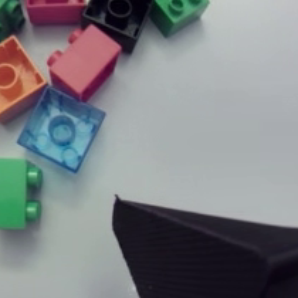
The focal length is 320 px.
Compute the depth of the green brick seen at x=9, y=193 in camera coordinates.
The green brick seen at x=9, y=193 has a depth from the camera of 12.7 centimetres.
Would you say pixel x=131, y=84 lies more than 30 centimetres from where the camera is?
No.
Is pixel x=59, y=94 more distant from the camera than 8.9 centimetres?
Yes.
How far is pixel x=195, y=168 beyond pixel x=20, y=230 as seen from the camera?
Subtracting the depth of pixel x=20, y=230 from that of pixel x=195, y=168 gives 2.7 centimetres.
So how far away from us is pixel x=291, y=155 in this picture?
Judging by eye, pixel x=291, y=155 is 20.0 centimetres from the camera.
Pixel x=221, y=88 is further than pixel x=117, y=41 by how much?
The depth gap between pixel x=117, y=41 and the farther pixel x=221, y=88 is 2.6 centimetres.
